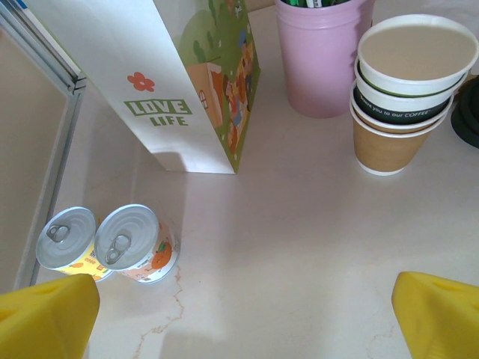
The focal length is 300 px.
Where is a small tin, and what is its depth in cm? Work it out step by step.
Location: (135, 243)
Opposite edges: (101, 224), (175, 261)
Apparent span = √((175 − 101)² + (261 − 224)²) = 83 px
Real span ≈ 9.3 cm
Depth = focal length × real span / apparent span = 300 × 9.3 / 83 = 33.6 cm
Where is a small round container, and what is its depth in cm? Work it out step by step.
Location: (65, 243)
Opposite edges: (38, 259), (93, 241)
Apparent span = √((93 − 38)² + (259 − 241)²) = 58 px
Real span ≈ 6.5 cm
Depth = focal length × real span / apparent span = 300 × 6.5 / 58 = 33.6 cm
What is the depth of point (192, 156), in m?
0.383
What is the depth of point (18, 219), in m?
0.469
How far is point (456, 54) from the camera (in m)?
0.227
